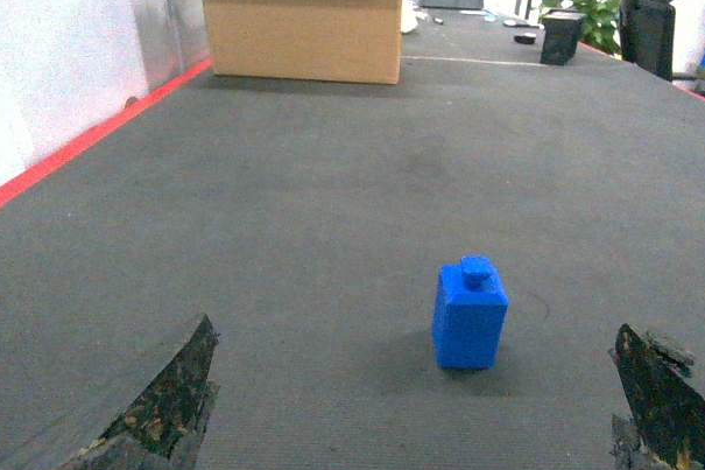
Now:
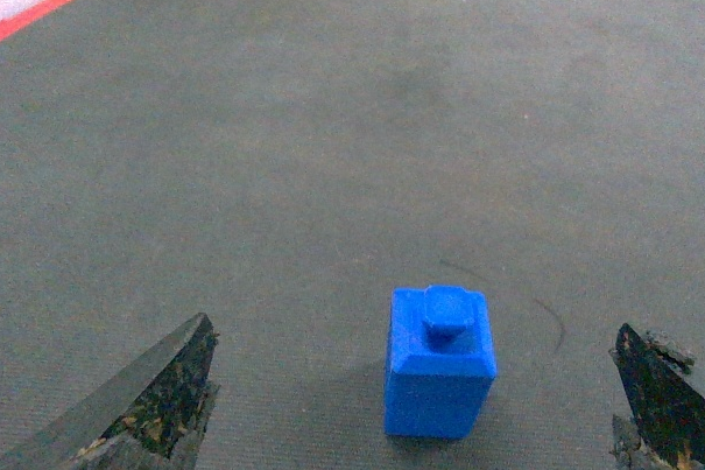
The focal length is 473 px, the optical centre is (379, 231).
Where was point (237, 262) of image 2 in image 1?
[318, 276]
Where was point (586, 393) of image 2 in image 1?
[567, 341]
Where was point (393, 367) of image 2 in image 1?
[447, 303]
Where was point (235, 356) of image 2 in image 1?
[330, 328]
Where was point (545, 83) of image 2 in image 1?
[520, 160]
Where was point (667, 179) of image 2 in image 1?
[613, 219]
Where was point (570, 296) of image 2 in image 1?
[551, 289]
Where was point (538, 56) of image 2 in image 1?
[512, 141]
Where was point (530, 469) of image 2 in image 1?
[535, 381]
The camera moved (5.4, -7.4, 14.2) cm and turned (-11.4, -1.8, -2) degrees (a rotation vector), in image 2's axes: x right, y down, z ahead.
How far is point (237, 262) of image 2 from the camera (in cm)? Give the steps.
In image 1: (318, 276)
Lens distortion: small
Corrected for the turn = (318, 276) rotated by (11.4, 1.8, 2) degrees = (333, 180)
Parallax in x = 333 - 237 = 96 px
Pixels from centre = 333 - 379 = -46 px
Depth = (focal length × move right - pixels from centre × move ahead) / parallax = (473 × 5.4 - (-46) × 14.2) / 96 = (2554.2 - (-653.2)) / 96 = 3207.4 / 96 = 33.4 cm
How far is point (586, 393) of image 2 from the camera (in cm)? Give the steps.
In image 1: (567, 341)
Lens distortion: small
Corrected for the turn = (567, 341) rotated by (11.4, 1.8, 2) degrees = (577, 252)
Parallax in y = 252 - 393 = -141 px
Pixels from centre = 252 - 231 = 21 px
Depth = (focal length × move down - pixels from centre × move ahead) / parallax = (473 × (-7.4) - 21 × 14.2) / (-141) = (-3500.2 - 298.2) / (-141) = -3798.4 / (-141) = 26.9 cm
